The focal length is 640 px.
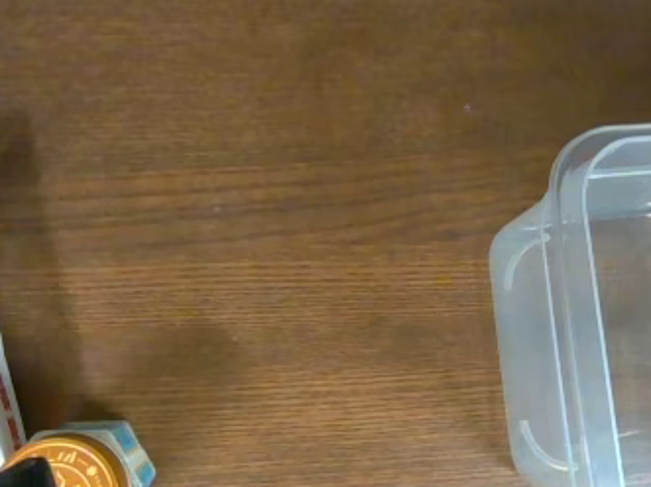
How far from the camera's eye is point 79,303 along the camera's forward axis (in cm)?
25.6

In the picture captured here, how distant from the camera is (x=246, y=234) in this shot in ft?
0.87

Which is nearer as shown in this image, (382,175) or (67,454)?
(67,454)

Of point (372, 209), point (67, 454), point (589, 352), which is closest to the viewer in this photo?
point (589, 352)

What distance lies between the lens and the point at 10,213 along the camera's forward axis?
0.855ft

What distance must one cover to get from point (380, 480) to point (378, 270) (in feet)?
0.28

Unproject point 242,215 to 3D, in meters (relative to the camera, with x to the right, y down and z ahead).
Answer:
(-0.033, -0.011, 0.267)

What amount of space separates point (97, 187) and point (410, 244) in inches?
5.09

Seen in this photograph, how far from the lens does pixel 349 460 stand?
25.3 centimetres

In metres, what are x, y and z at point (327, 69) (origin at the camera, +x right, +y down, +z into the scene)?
(0.001, -0.075, 0.281)

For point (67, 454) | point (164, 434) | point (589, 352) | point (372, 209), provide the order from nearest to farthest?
point (589, 352) < point (67, 454) < point (164, 434) < point (372, 209)

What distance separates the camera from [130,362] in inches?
9.99

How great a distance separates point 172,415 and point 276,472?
0.152ft

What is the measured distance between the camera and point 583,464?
160mm

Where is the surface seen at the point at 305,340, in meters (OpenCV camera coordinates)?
(-0.008, 0.040, 0.260)

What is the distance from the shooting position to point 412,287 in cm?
26.7

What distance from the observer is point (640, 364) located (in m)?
0.27

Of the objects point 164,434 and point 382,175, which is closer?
point 164,434

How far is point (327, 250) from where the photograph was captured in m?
0.27

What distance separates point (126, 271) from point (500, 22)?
0.20m

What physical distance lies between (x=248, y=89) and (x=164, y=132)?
4.0cm

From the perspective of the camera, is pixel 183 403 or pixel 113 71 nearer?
pixel 183 403

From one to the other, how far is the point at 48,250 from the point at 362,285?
125mm
